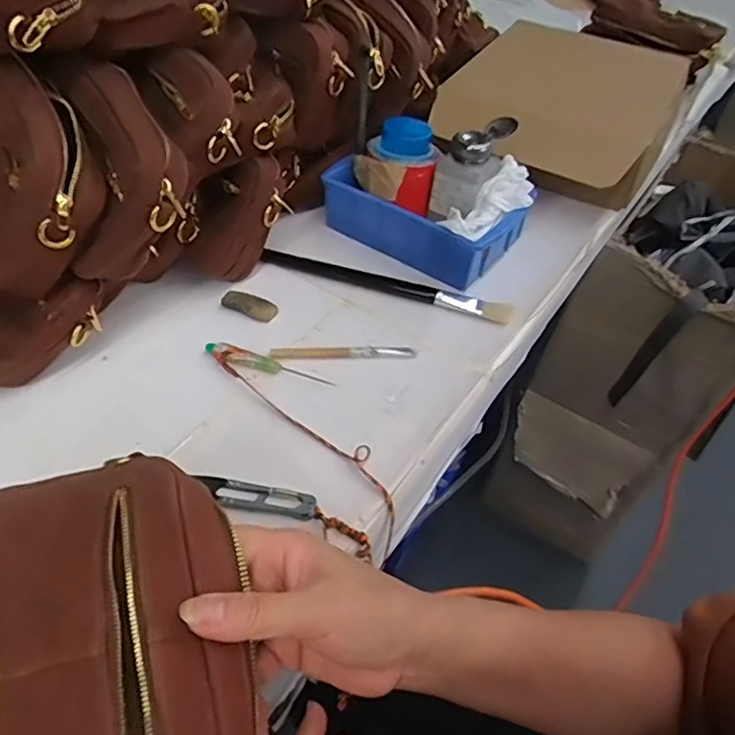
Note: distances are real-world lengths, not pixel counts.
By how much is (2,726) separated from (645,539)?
4.371ft

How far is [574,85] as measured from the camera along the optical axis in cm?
100.7

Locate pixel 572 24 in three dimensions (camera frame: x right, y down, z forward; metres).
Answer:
(0.414, -0.694, 1.222)

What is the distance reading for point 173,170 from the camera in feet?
1.487

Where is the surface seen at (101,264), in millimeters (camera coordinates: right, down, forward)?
(-209, -81, 473)

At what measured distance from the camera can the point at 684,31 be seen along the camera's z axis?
1.005 metres

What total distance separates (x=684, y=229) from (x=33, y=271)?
37.67 inches

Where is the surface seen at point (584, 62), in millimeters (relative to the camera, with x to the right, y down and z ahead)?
(338, -475, 941)

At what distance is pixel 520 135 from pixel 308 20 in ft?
1.746

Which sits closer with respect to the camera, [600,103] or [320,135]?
[320,135]

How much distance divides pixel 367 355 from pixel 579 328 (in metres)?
0.474

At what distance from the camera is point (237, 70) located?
56.0cm

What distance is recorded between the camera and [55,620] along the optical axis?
27.5 cm

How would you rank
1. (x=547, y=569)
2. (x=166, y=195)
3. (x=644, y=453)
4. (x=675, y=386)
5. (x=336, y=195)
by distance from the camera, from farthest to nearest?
(x=547, y=569), (x=644, y=453), (x=675, y=386), (x=336, y=195), (x=166, y=195)

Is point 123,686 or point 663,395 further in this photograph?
point 663,395

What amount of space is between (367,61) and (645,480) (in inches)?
32.16

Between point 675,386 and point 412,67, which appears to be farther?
point 675,386

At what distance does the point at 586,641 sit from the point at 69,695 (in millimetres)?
270

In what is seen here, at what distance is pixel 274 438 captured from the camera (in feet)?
1.577

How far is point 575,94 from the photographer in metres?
1.026

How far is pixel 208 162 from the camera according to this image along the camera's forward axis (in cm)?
50.1

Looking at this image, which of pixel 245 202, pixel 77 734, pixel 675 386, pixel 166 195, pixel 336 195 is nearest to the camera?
pixel 77 734

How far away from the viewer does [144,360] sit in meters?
0.536
